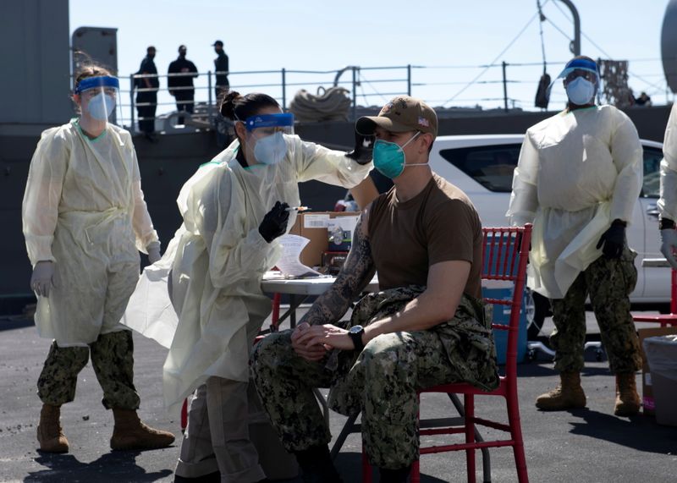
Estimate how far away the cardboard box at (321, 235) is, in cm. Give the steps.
Opposite edges: (290, 230), (353, 230)
Real span ≈ 30.0 cm
Span in pixels = 353 − 290 = 63 px
Focal length ≈ 1130 px
Depth = focal length × real span ÷ span in pixels = 1130 × 30.0 ÷ 63 = 538.1 cm
